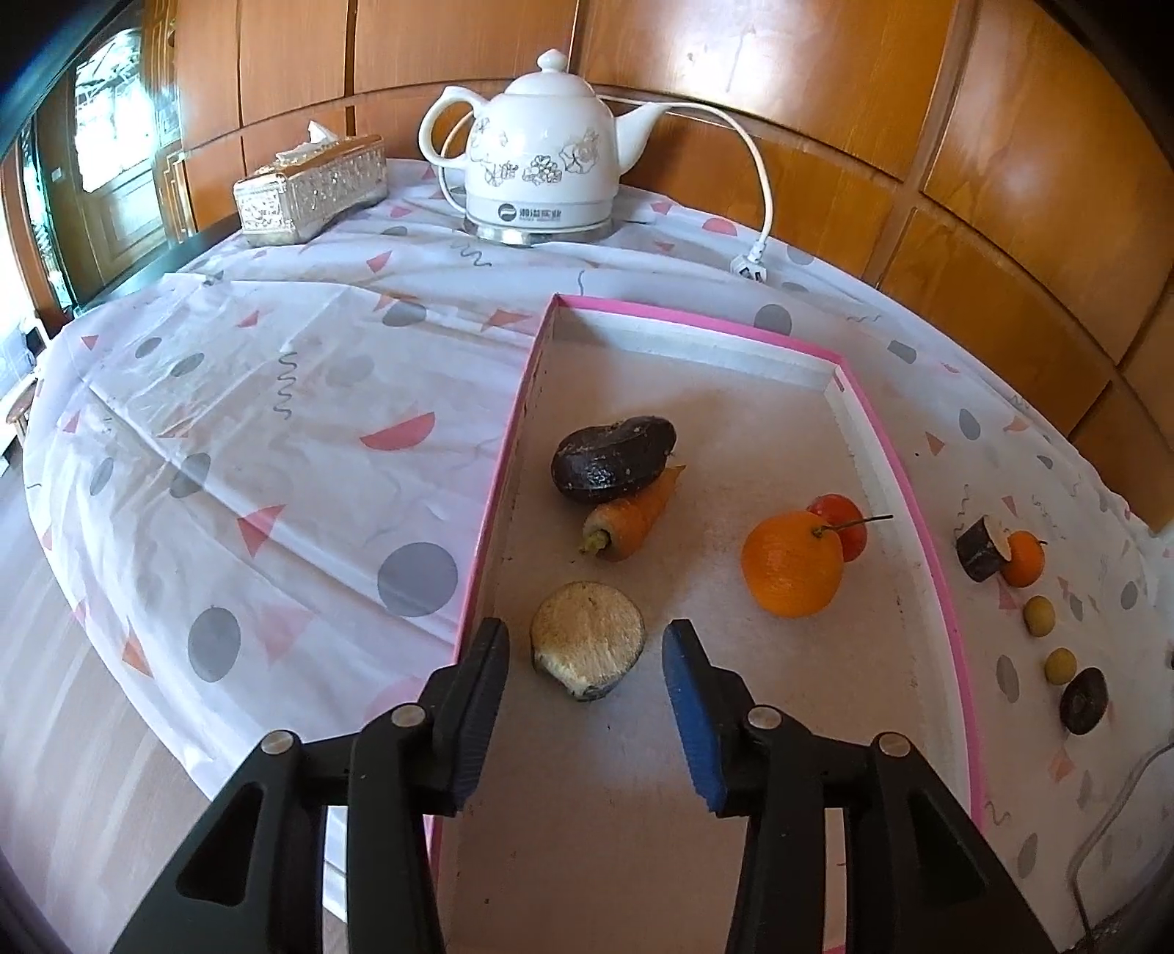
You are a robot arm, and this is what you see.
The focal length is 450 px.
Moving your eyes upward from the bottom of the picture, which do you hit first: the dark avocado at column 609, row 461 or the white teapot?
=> The dark avocado
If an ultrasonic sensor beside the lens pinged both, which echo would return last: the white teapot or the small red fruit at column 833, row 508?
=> The white teapot
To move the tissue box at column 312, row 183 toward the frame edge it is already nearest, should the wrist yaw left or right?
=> Right
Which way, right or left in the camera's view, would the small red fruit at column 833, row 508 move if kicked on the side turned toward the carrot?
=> Right
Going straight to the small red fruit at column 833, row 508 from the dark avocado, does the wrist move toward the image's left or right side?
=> Right
